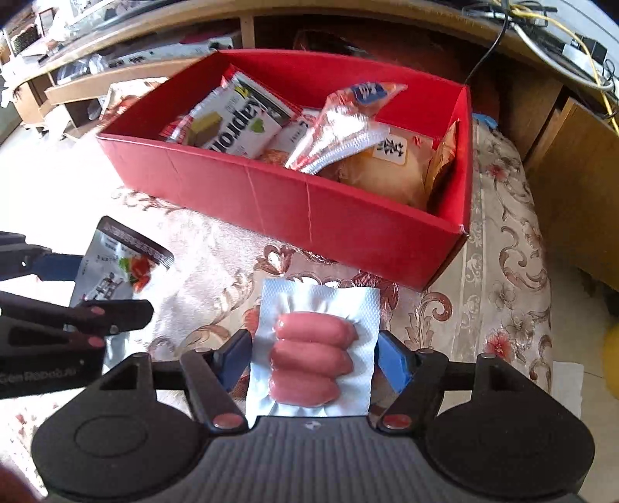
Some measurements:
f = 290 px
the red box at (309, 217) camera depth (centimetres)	16.0
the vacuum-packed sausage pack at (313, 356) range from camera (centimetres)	13.2
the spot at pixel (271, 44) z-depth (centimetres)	31.4
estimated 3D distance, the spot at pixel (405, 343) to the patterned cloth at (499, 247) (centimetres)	11.4
